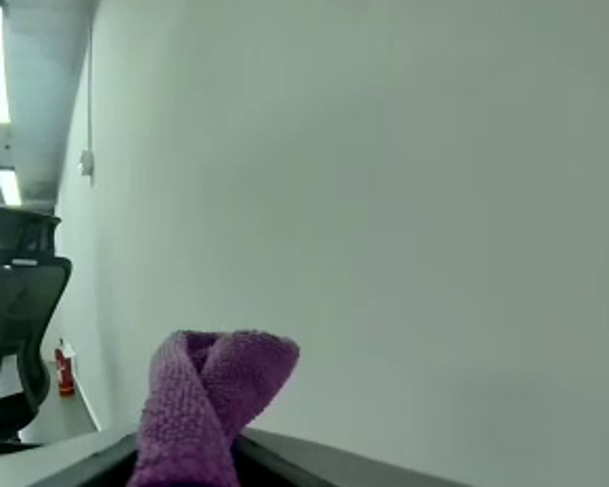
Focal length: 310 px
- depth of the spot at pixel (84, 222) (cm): 121.1
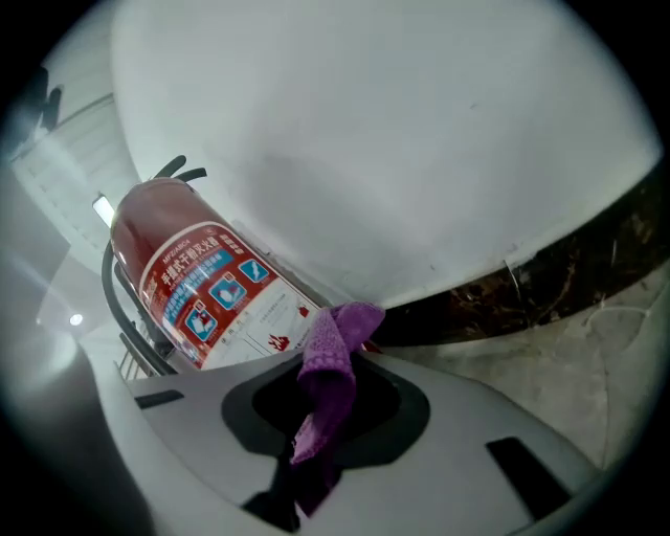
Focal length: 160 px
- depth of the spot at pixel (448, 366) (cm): 17.4
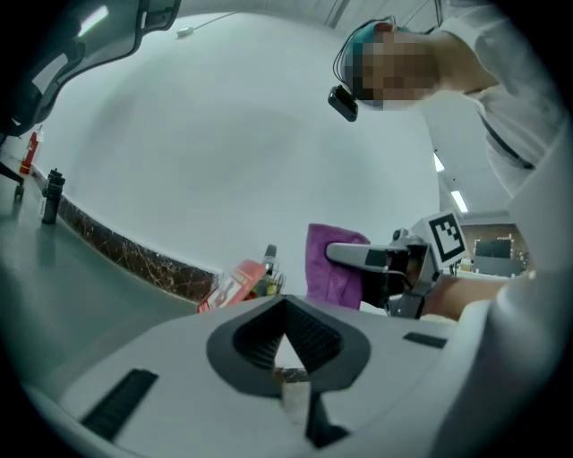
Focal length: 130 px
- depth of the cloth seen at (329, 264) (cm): 16.9
